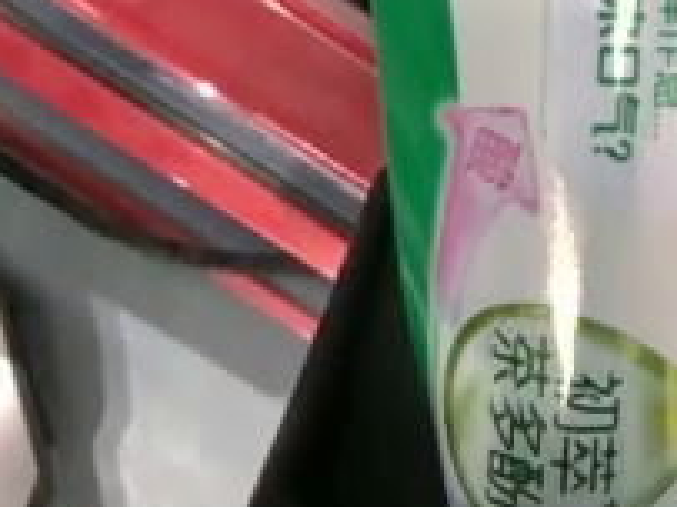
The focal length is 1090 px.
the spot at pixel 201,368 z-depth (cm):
105.8
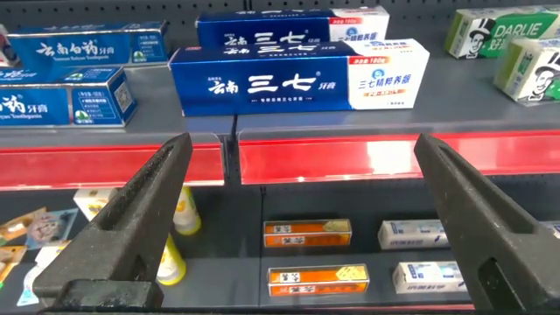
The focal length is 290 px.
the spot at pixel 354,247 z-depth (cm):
66.0
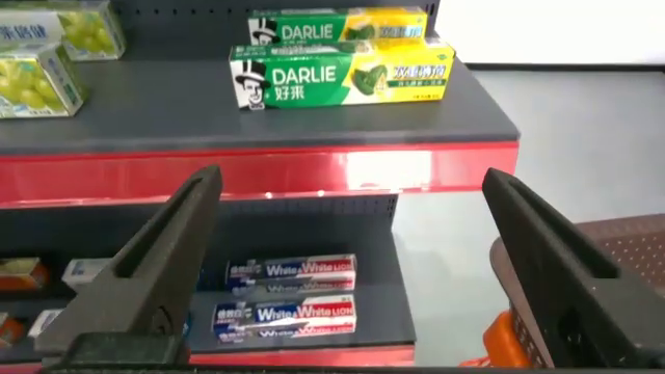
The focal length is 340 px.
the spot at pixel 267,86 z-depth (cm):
28.4
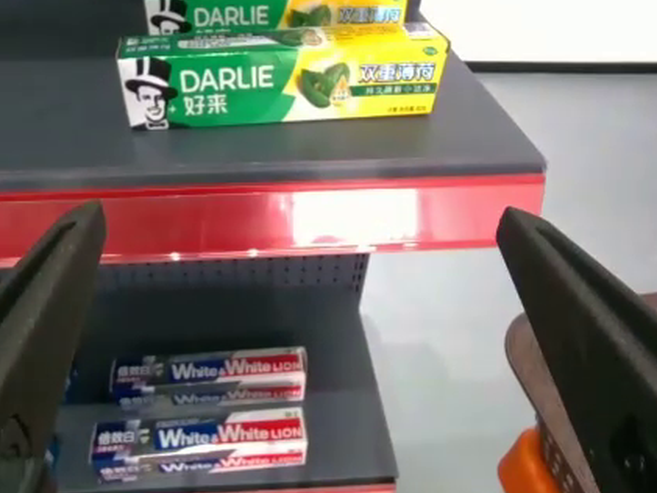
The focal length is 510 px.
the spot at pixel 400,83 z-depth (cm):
30.0
